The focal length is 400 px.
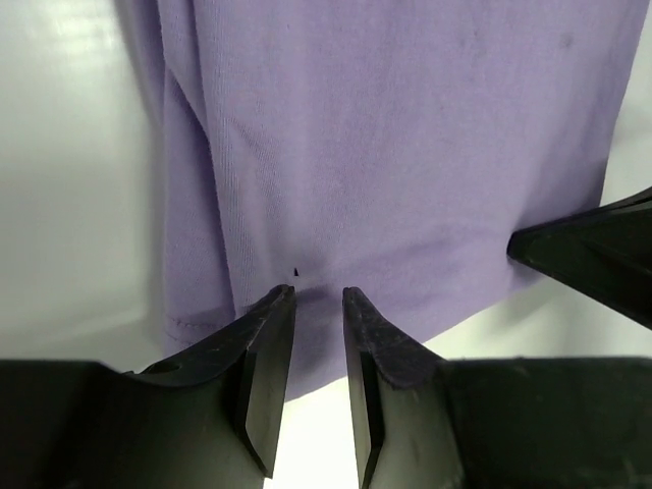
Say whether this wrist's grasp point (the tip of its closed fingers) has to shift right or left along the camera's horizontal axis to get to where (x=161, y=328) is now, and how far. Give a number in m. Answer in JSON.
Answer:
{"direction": "left", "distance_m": 0.050}

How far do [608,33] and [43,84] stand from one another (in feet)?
0.903

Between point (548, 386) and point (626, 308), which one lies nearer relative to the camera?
point (548, 386)

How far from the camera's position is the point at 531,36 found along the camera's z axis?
191mm

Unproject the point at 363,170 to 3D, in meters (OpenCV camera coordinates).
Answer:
(0.014, -0.032, 0.162)

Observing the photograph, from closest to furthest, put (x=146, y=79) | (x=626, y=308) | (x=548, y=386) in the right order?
1. (x=548, y=386)
2. (x=146, y=79)
3. (x=626, y=308)

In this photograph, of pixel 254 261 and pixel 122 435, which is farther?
pixel 254 261

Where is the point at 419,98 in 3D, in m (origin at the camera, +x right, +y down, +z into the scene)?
(0.038, -0.064, 0.167)

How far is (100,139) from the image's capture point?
0.108 m

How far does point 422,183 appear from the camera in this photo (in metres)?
0.180

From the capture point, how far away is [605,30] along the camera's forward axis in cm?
22.2

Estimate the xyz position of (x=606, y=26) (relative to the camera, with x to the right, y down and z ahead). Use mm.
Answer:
(156, -125, 221)

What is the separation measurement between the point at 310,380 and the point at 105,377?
0.147 metres

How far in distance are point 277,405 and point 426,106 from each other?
0.434 ft

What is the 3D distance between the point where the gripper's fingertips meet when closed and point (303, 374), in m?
0.044

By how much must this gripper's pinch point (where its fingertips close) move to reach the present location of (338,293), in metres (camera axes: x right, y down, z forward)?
(0.010, 0.003, 0.025)

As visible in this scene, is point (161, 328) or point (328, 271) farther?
point (328, 271)

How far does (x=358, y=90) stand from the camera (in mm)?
152

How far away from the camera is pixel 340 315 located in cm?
17.7

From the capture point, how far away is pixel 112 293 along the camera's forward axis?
119 millimetres

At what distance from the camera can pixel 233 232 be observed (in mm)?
137

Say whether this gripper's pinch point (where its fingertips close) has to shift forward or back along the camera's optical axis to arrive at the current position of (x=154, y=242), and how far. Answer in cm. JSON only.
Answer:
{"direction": "back", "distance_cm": 2.7}

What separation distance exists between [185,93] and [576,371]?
12.0 centimetres

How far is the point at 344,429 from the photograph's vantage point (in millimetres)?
197

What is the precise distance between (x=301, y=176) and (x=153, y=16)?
66 millimetres

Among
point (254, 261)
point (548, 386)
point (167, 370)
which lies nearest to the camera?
point (548, 386)

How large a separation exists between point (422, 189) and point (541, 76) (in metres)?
0.094
